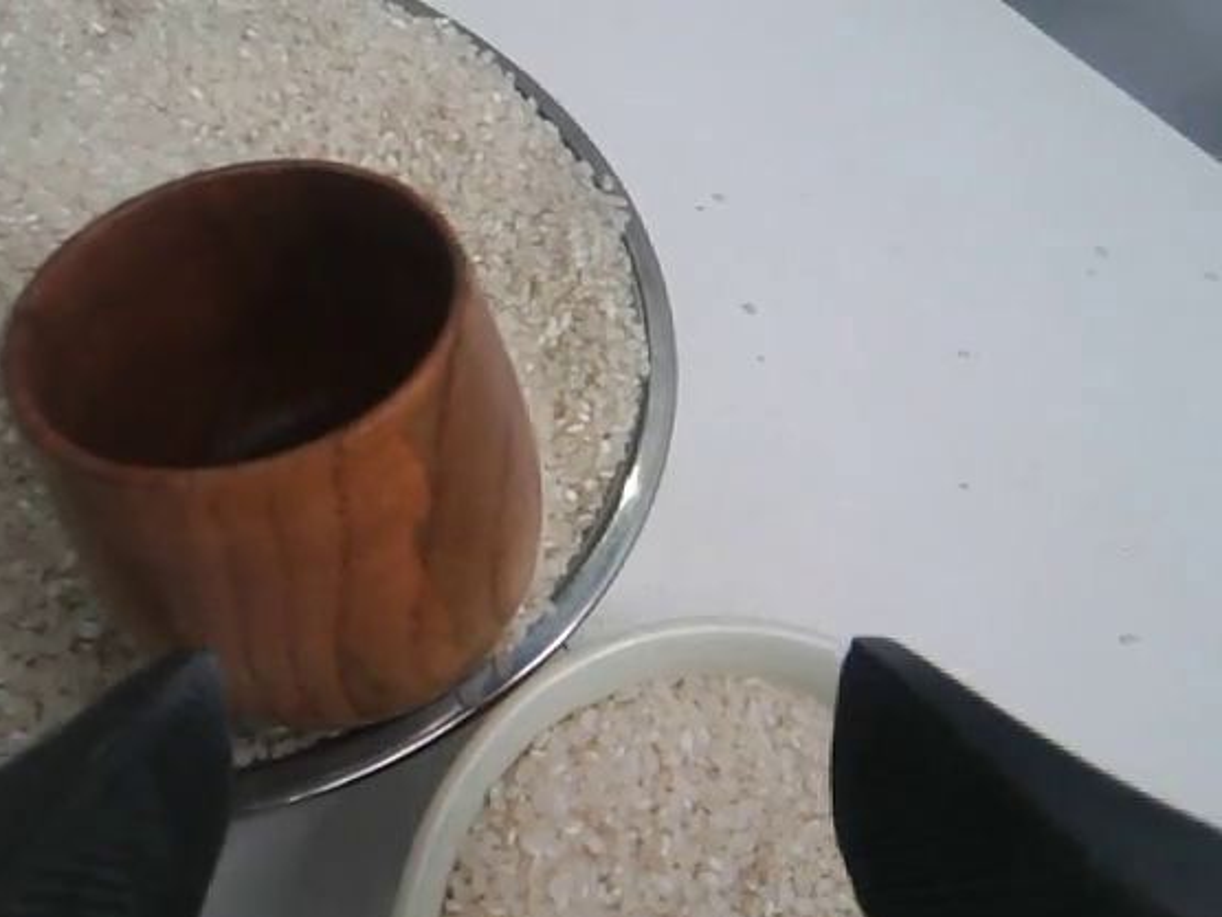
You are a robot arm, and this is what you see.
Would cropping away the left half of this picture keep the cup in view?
no

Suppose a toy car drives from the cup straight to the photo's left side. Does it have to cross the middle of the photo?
no

